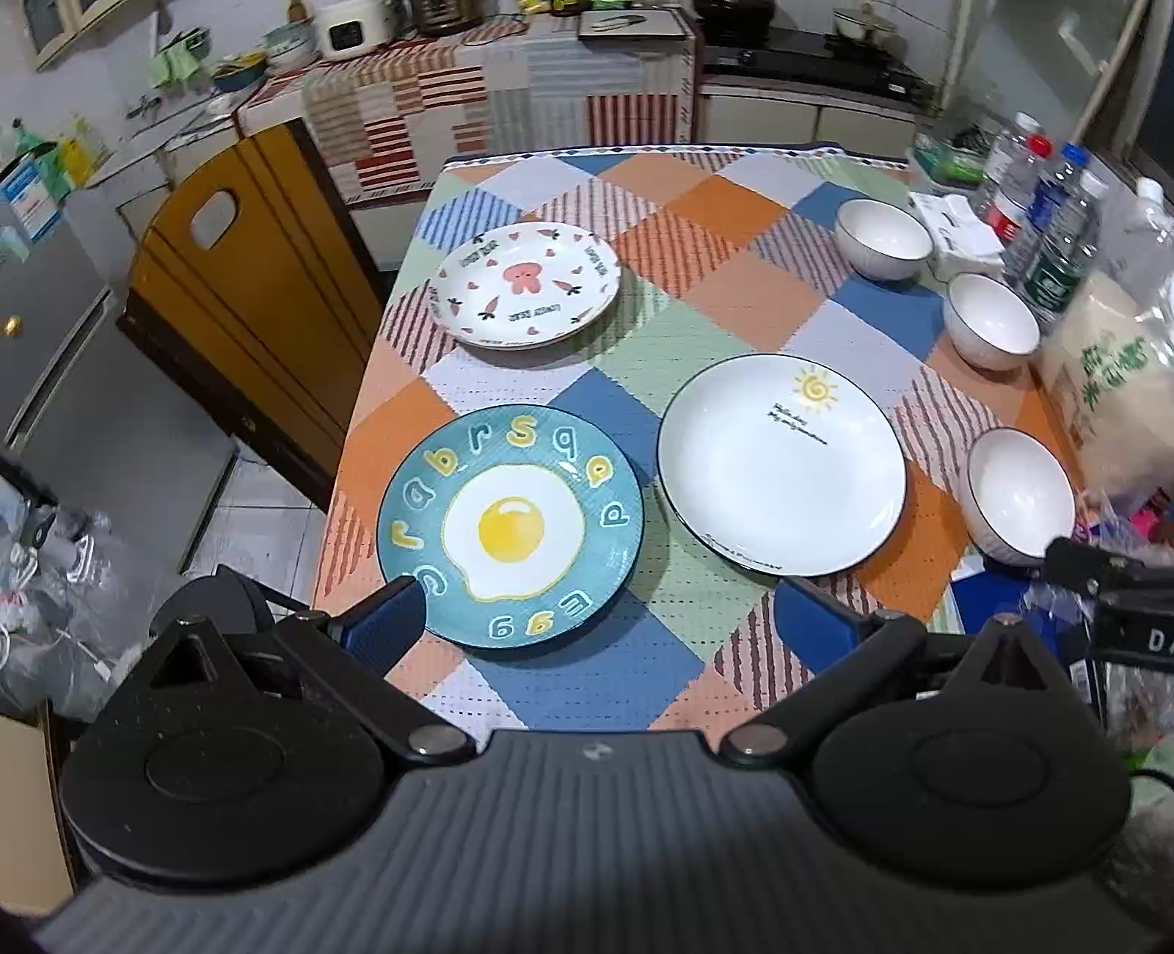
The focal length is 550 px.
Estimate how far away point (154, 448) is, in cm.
108.2
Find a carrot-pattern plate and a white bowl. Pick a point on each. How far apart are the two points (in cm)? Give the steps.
Carrot-pattern plate: pixel (527, 282), depth ≈ 56.3 cm
White bowl: pixel (1017, 498), depth ≈ 37.3 cm
Difference in the image plane ≈ 49.3 cm
Depth difference = 56.3 − 37.3 = 19.0 cm
Straight-line distance = √(difference in the image plane² + depth difference²) = √(49.3² + 19.0²) = 52.8 cm
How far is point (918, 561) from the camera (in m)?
0.378
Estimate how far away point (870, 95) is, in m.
1.204
